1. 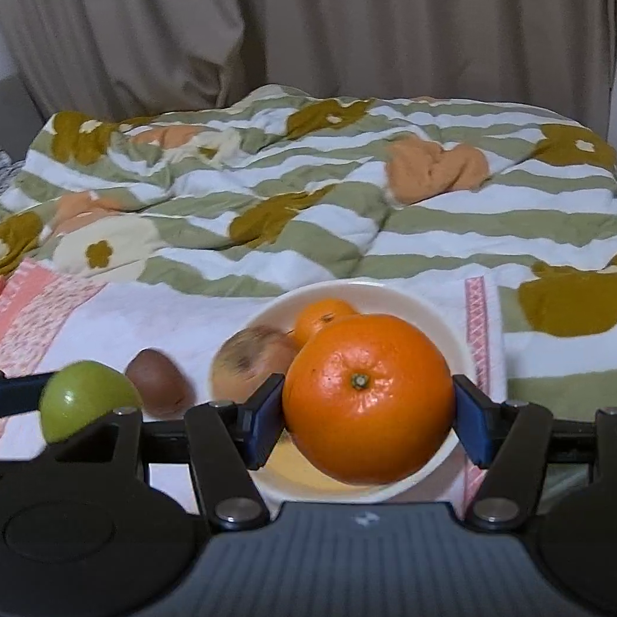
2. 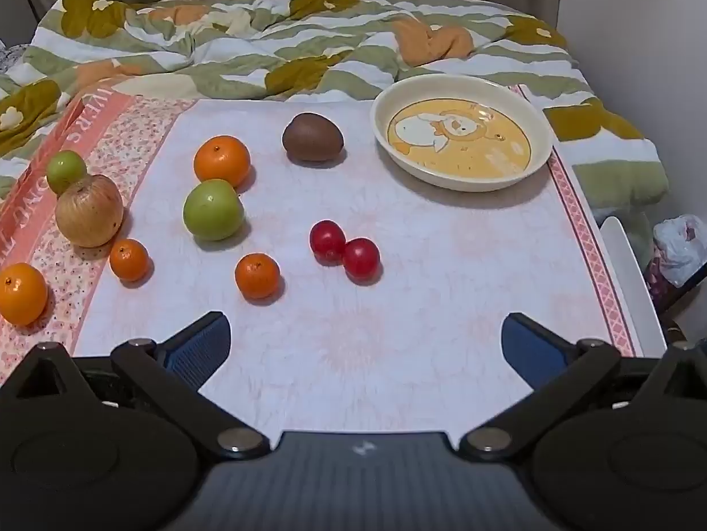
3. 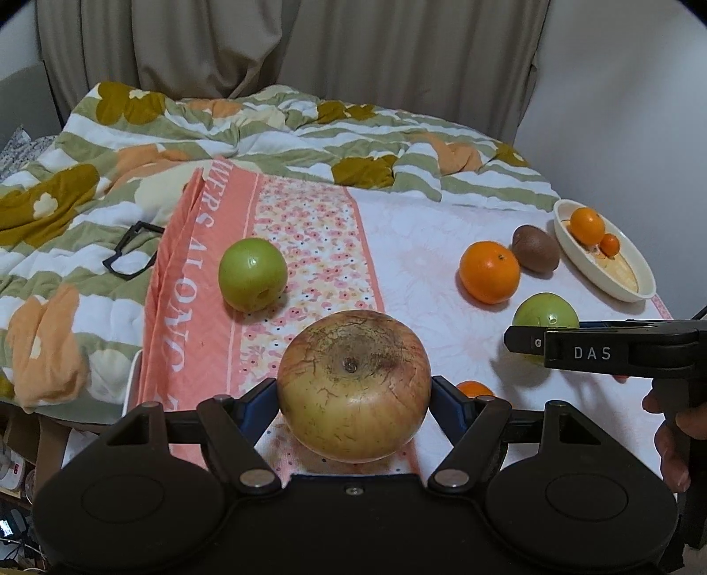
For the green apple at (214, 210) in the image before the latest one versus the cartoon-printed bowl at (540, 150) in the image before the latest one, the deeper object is the cartoon-printed bowl.
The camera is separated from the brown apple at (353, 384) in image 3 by 124mm.
